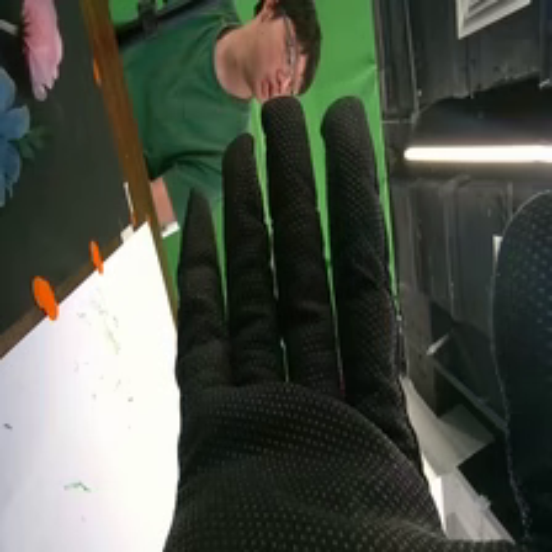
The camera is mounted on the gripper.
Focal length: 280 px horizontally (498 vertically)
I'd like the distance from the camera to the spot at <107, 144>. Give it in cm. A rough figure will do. about 34 centimetres
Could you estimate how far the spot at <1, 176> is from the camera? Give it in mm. about 168 millimetres
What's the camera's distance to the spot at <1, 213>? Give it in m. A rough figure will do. about 0.16 metres
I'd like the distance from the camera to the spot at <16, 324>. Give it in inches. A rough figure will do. about 6 inches
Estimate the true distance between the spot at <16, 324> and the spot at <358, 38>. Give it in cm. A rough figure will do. about 143 centimetres
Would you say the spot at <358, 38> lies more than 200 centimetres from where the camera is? no
